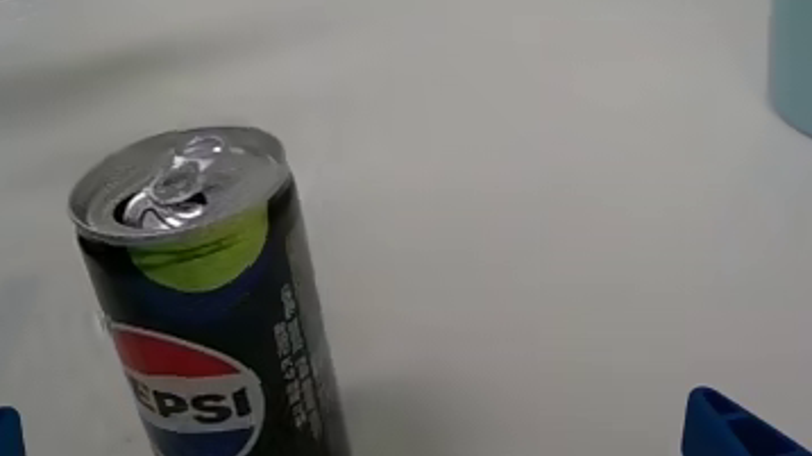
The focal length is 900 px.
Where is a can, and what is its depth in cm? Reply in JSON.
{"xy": [200, 273], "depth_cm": 19.2}
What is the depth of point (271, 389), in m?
0.212
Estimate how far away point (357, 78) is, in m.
0.514
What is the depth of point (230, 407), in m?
0.209
